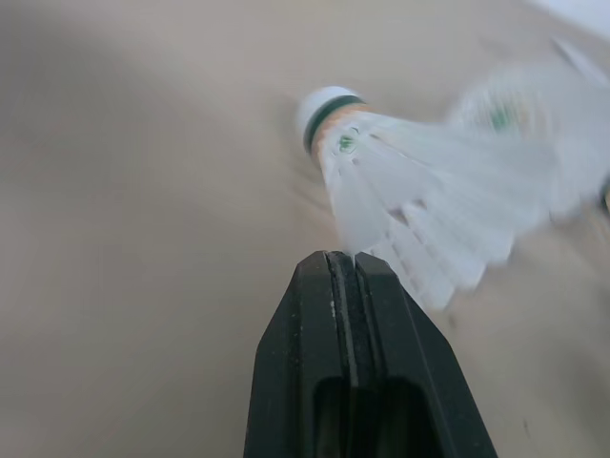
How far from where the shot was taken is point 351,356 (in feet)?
0.195

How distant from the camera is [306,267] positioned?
79 millimetres

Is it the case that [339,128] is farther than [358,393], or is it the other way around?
[339,128]

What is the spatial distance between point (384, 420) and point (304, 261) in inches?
1.41

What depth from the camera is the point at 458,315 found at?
11.8 cm

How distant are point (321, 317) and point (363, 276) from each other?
0.014 m

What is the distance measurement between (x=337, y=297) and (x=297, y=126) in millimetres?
85

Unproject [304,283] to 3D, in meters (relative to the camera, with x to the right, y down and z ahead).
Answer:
(-0.001, 0.010, 0.072)

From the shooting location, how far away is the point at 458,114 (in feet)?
0.536

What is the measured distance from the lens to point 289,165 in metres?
0.127

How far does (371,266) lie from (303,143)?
0.069m

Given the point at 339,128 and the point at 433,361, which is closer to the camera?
the point at 433,361

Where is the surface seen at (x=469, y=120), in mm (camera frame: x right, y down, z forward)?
(68, -46, 155)

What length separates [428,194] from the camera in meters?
0.127

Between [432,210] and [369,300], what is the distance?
6.7 centimetres

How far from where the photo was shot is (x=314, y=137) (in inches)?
5.16

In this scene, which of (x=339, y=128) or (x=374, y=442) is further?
(x=339, y=128)

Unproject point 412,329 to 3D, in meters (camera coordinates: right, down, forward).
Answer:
(0.018, 0.017, 0.064)

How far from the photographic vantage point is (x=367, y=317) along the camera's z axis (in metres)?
0.066

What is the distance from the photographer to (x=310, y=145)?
0.132 metres

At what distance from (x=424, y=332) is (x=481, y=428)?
0.017 meters
